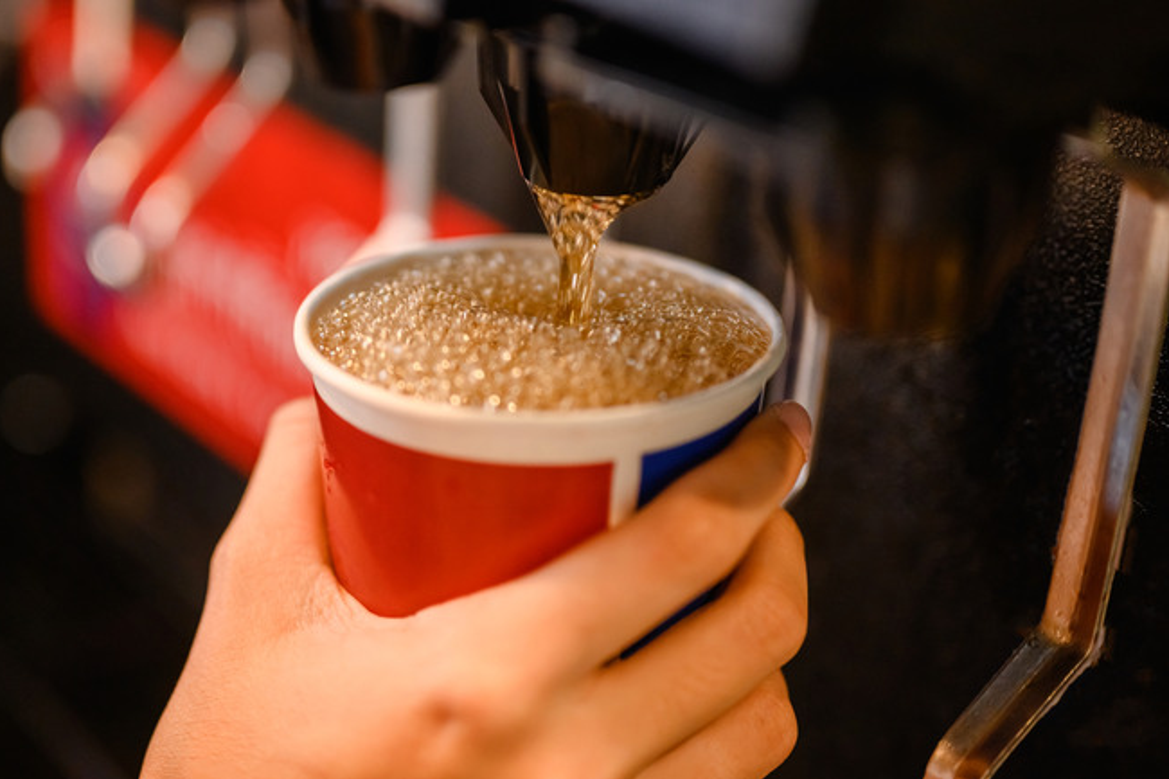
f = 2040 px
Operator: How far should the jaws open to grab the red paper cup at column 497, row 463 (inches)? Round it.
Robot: 3in
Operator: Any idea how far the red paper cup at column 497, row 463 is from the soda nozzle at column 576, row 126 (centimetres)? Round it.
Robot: 6cm
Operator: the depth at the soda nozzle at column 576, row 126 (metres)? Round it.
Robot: 0.36m
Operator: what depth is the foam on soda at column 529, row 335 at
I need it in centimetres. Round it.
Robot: 39cm
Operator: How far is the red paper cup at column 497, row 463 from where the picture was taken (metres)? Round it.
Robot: 0.36m
